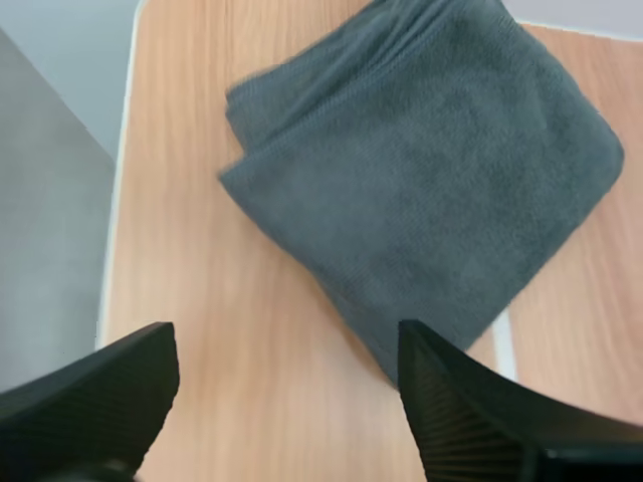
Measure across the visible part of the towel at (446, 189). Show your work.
Real span ≈ 20.3 cm
Opposite edges: (318, 42), (527, 281)
Span in pixels = √((527 - 318)² + (281 - 42)²) = 317 px
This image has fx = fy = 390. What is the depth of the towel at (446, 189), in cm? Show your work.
Distance from the camera = focal length · real span / span in pixels = 390 · 20.3 / 317 = 25.0 cm
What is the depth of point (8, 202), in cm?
74.7
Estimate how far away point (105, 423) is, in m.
0.084
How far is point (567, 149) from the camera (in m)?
0.263
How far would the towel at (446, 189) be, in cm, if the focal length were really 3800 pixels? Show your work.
Distance from the camera = focal length · real span / span in pixels = 3800 · 20.3 / 317 = 243.3 cm
